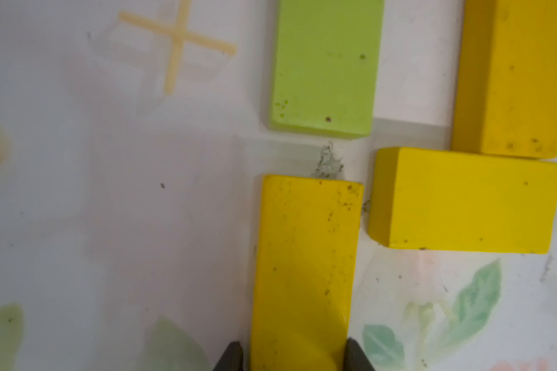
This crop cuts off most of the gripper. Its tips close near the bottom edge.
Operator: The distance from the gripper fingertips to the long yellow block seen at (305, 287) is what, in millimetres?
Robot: Roughly 29 mm
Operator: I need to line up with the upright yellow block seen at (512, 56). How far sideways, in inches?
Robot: 2.7 in to the right
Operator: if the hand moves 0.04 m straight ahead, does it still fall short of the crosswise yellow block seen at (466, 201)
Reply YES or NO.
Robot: NO
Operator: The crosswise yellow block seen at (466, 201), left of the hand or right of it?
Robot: Right
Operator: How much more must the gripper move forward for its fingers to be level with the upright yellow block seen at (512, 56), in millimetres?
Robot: Roughly 34 mm
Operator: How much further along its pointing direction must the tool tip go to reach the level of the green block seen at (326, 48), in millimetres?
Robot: Roughly 25 mm
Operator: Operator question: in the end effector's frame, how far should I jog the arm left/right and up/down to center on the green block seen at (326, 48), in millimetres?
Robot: 8 mm to the right, then 89 mm up
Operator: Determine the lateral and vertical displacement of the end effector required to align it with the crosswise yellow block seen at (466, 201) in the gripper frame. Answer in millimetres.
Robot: 55 mm to the right, then 48 mm up
